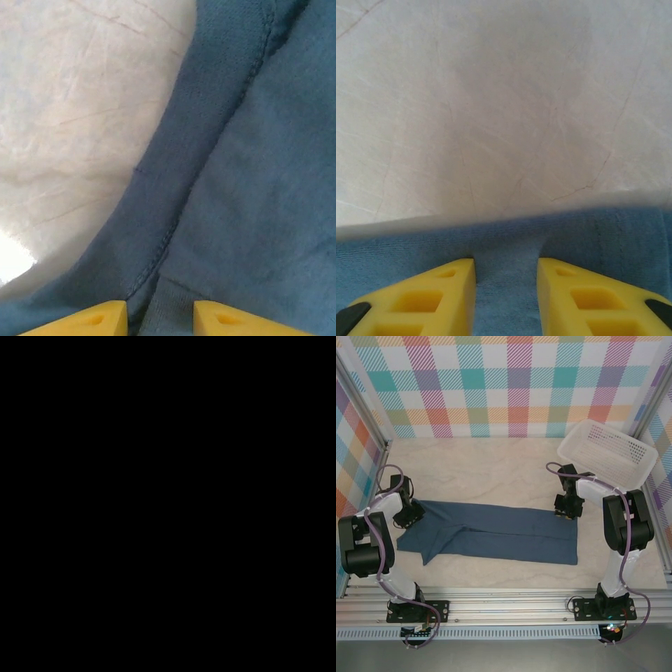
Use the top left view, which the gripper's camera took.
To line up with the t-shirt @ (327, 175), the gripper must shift right.
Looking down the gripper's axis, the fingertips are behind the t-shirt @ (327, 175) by 2 centimeters.
